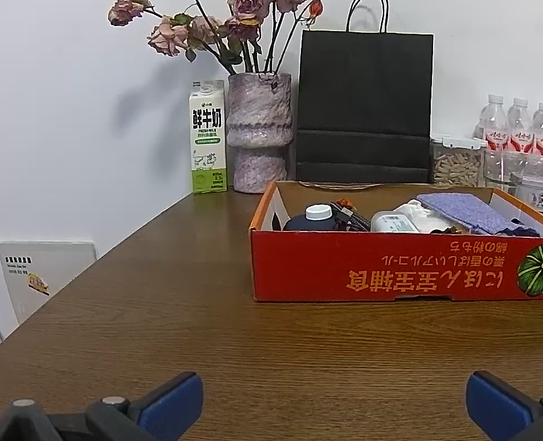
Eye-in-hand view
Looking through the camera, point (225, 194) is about 0.842 meters away.
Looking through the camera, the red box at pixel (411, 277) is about 0.367 meters away.
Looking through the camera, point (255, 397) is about 0.265 meters away.
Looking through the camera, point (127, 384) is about 0.281 meters away.
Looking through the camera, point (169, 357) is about 0.314 meters away.
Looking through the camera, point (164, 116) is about 0.956 meters away.
